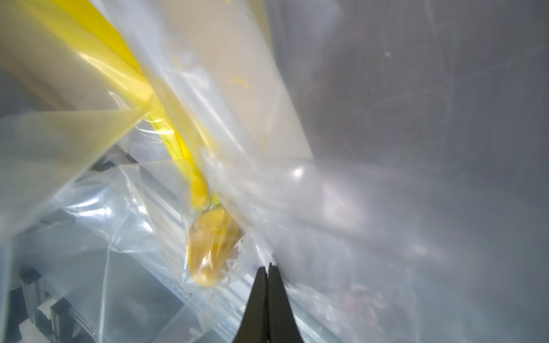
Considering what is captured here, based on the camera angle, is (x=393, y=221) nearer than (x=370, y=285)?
Yes

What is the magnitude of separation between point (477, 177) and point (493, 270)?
0.215 ft

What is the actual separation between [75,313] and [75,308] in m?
0.030

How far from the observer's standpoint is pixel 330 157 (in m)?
0.143

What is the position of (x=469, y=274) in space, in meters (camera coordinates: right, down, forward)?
(0.141, 0.070, 0.135)

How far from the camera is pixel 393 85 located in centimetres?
11.5

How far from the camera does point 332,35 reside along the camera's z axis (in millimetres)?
118

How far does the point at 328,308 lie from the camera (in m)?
0.191

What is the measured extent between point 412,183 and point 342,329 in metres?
0.158

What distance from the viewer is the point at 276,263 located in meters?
0.187

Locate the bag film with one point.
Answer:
(297, 207)

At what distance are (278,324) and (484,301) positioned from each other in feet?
0.572

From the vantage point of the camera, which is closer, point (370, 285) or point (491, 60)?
point (491, 60)

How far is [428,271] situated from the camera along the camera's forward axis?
14.5 cm

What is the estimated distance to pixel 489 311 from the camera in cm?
13.8

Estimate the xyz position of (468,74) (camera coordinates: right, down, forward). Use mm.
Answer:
(107, -46, 103)

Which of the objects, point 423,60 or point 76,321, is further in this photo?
point 76,321

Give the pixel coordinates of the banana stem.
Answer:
(211, 252)

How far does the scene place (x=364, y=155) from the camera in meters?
0.134
